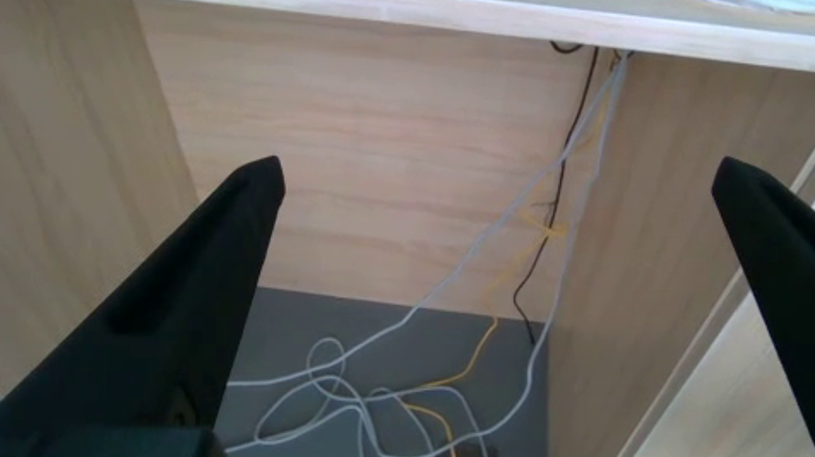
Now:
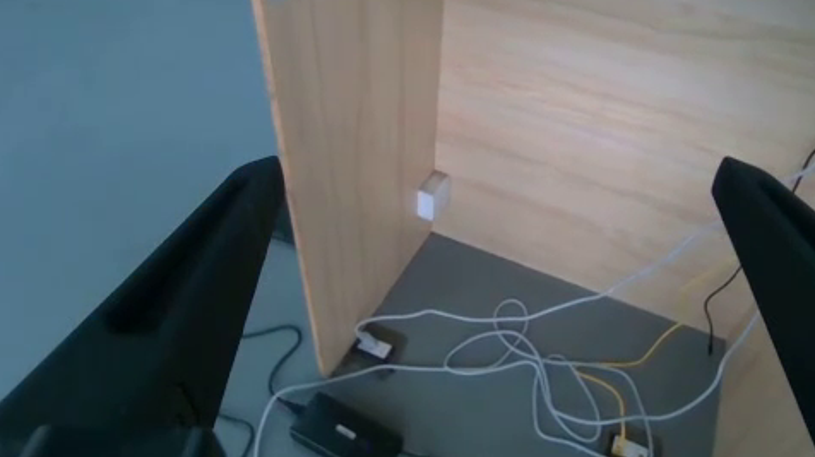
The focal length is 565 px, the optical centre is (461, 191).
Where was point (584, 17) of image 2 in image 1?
[302, 32]
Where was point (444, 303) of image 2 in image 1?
[250, 362]
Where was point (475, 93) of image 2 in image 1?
[217, 130]
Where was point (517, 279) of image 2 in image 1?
[330, 314]
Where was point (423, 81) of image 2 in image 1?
[145, 130]
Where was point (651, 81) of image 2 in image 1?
[394, 89]
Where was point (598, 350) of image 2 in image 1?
[423, 371]
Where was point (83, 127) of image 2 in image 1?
out of view
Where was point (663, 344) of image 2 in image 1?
[485, 346]
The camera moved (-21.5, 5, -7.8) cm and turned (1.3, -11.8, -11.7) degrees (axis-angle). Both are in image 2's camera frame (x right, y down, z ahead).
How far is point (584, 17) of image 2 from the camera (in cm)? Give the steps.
In image 1: (302, 32)
Lens distortion: small
With the camera's turn undone = (302, 32) rotated by (-1.3, 11.8, 11.7) degrees = (455, 34)
Disparity in x = 455 - 584 = -129 px
Pixels from centre = 455 - 461 = -6 px
Depth = (focal length * move right - pixels from centre * move ahead) / disparity = (565 * (-21.5) - (-6) * (-7.8)) / (-129) = (-12147.5 - 46.8) / (-129) = -12194.3 / (-129) = 94.5 cm
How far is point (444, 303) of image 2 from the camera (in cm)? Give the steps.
In image 1: (250, 362)
Lens distortion: small
With the camera's turn undone = (250, 362) rotated by (-1.3, 11.8, 11.7) degrees = (344, 333)
Disparity in x = 344 - 444 = -100 px
Pixels from centre = 344 - 461 = -117 px
Depth = (focal length * move right - pixels from centre * move ahead) / disparity = (565 * (-21.5) - (-117) * (-7.8)) / (-100) = (-12147.5 - 912.6) / (-100) = -13060.1 / (-100) = 130.6 cm
